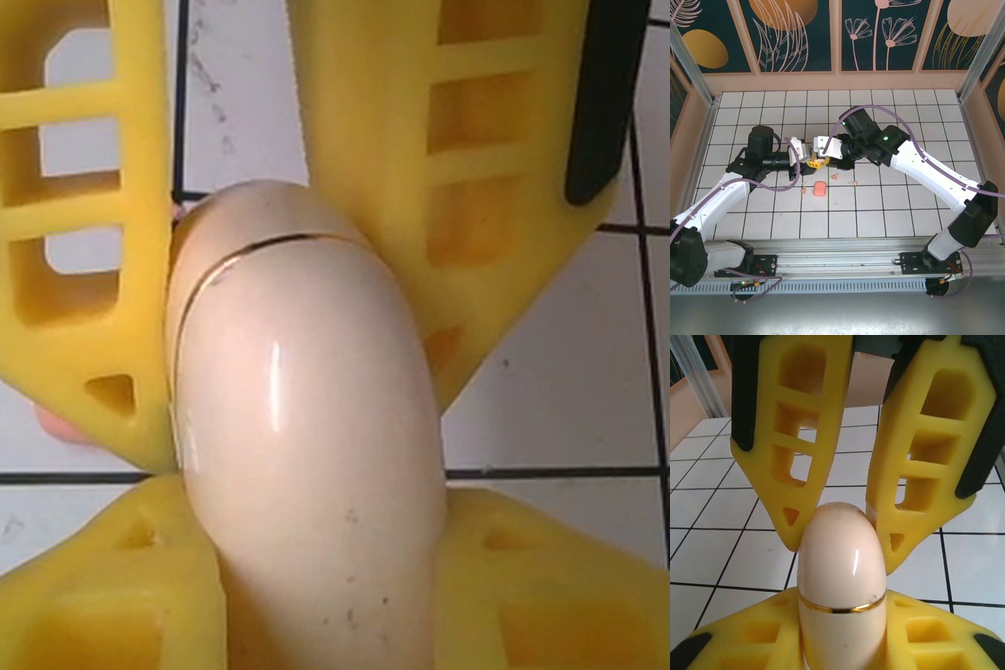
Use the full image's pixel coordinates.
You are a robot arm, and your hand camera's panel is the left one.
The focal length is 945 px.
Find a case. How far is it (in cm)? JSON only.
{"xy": [308, 427], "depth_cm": 7.6}
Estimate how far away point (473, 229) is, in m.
0.101
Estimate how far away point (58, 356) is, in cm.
9.1
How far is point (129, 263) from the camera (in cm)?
8.9
